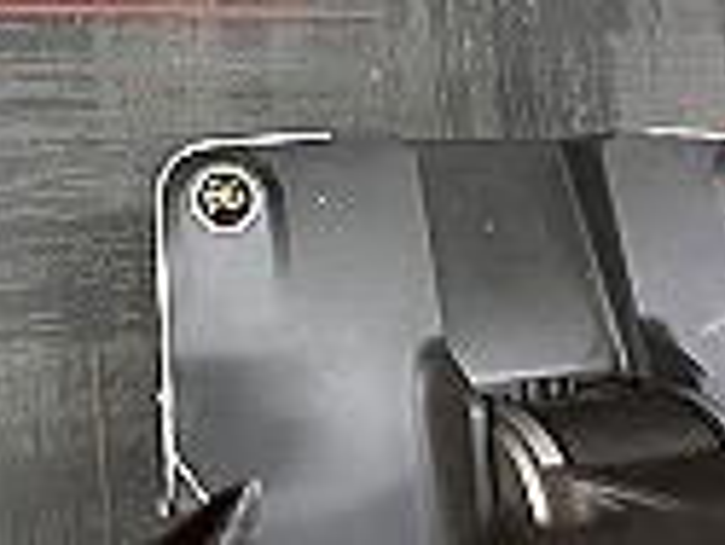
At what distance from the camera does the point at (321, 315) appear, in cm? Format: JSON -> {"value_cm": 41.5}
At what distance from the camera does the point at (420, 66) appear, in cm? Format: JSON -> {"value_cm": 77.6}
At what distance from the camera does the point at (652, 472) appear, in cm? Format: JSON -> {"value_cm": 32.4}
